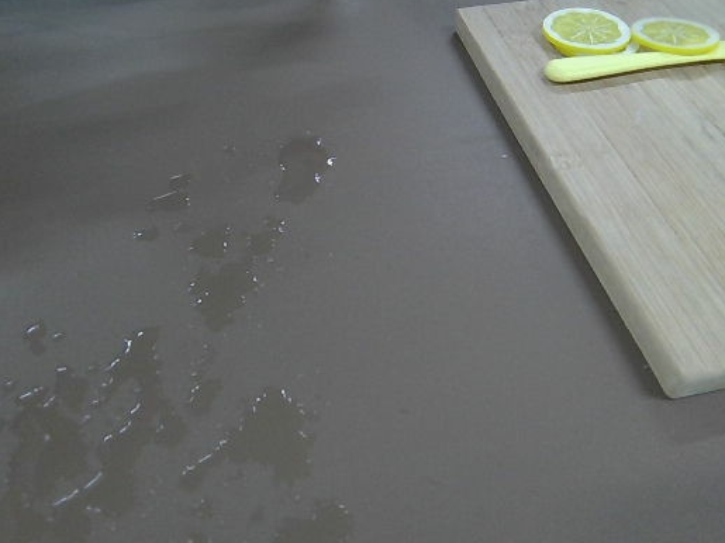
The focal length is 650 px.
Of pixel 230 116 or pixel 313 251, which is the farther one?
pixel 230 116

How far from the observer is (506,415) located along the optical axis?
277 mm

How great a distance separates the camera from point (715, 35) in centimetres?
42.4

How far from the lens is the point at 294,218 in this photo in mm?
361

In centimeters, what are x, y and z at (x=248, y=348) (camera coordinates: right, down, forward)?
(-5.3, 3.6, 30.5)

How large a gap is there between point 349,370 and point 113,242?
0.153m

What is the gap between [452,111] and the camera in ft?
1.387

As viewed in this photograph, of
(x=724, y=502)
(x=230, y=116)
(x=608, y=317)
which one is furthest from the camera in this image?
(x=230, y=116)

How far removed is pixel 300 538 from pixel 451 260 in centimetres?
15.5

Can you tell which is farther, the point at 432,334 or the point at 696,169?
the point at 696,169

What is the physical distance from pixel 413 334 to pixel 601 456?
0.097m

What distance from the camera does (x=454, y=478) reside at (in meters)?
0.259

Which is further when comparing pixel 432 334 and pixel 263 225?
pixel 263 225

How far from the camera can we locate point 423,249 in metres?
0.342

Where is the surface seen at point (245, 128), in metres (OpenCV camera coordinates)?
(-0.074, -0.091, 0.416)

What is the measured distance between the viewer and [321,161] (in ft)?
1.288

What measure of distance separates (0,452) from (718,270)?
327 mm

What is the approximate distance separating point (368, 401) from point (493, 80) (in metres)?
0.244

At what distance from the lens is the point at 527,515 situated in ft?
0.815

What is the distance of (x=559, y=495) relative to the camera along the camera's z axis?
9.96 inches

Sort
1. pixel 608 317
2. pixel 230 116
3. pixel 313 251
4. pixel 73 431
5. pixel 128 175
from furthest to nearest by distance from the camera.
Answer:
pixel 230 116, pixel 128 175, pixel 313 251, pixel 608 317, pixel 73 431

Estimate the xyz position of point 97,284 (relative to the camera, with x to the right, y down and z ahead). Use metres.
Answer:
(-0.134, 0.007, 0.333)

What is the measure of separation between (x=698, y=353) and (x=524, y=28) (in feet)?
0.914
